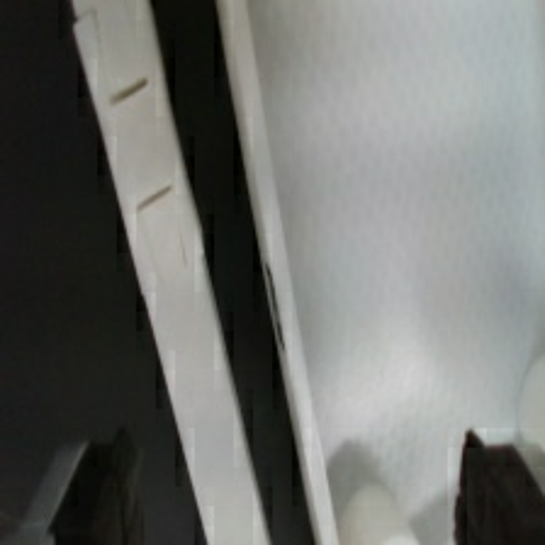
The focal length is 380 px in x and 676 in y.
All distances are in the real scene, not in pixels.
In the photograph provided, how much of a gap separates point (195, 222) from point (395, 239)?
0.299 feet

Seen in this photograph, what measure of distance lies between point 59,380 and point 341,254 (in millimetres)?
119

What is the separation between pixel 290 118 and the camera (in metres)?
0.157

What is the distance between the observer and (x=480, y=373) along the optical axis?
19.1cm

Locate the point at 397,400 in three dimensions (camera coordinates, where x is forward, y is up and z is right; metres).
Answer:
(0.183, -0.035, 0.058)

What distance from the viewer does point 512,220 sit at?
7.26 inches

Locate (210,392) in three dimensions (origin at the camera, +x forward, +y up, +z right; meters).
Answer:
(0.137, -0.025, -0.024)

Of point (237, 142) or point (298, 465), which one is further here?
point (298, 465)

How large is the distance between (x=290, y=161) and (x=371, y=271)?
4.6cm

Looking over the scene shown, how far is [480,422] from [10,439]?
0.694 ft

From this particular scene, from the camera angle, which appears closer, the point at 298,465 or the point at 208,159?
the point at 208,159

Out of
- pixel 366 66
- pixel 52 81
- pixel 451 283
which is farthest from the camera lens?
pixel 451 283

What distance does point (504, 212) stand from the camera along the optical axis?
0.601 ft

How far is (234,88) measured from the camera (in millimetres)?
150

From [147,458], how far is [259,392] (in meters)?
0.049

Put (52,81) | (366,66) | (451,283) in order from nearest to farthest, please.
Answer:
1. (52,81)
2. (366,66)
3. (451,283)

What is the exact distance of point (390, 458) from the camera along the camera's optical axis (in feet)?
0.608

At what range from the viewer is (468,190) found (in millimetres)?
178

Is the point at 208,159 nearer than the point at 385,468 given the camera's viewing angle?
Yes

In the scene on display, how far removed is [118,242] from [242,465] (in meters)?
0.068

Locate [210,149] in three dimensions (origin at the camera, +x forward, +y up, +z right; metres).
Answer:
(0.151, 0.026, -0.026)

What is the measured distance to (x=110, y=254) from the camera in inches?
5.92

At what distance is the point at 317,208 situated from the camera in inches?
6.45
